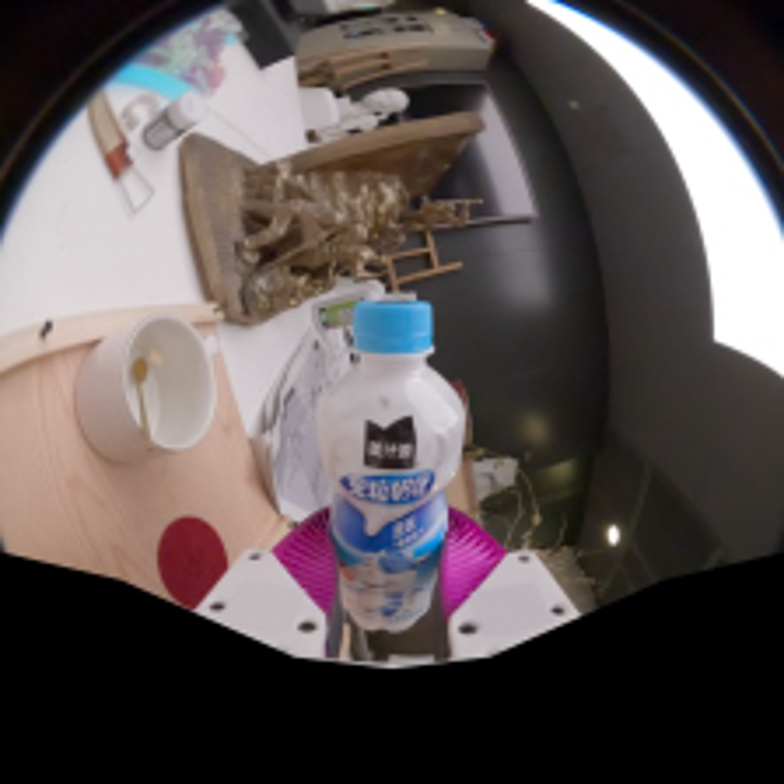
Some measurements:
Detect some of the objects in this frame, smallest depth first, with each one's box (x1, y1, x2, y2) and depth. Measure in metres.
red round coaster: [158, 518, 228, 609], 0.186 m
bronze sculpture: [182, 112, 483, 326], 0.309 m

